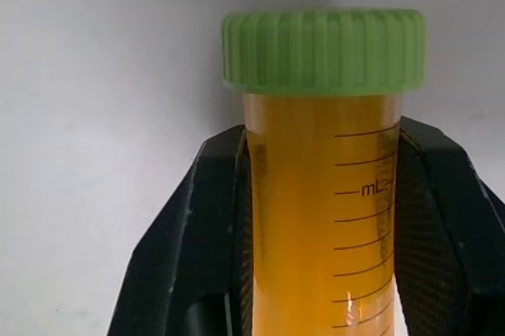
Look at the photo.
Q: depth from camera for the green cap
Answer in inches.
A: 3.0 inches
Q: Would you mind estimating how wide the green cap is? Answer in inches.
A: 0.5 inches
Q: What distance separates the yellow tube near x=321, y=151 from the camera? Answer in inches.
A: 3.2 inches
